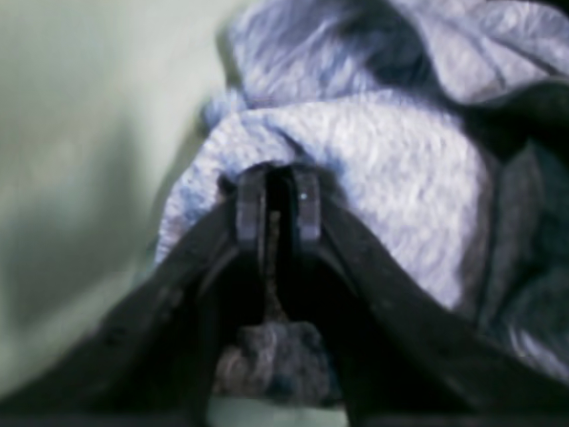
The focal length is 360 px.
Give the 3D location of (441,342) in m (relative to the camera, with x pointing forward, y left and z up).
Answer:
(0.057, -0.025, -0.020)

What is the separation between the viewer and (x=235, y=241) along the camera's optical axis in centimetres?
8.6

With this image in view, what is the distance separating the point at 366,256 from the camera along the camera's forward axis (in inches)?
3.07

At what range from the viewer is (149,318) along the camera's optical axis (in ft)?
0.21

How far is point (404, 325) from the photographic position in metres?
0.06

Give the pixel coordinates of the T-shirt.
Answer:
(379, 159)

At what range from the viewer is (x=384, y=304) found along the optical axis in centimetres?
6.5

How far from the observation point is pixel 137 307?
67mm

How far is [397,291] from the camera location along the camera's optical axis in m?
0.07

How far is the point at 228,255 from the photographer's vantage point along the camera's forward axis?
84 millimetres
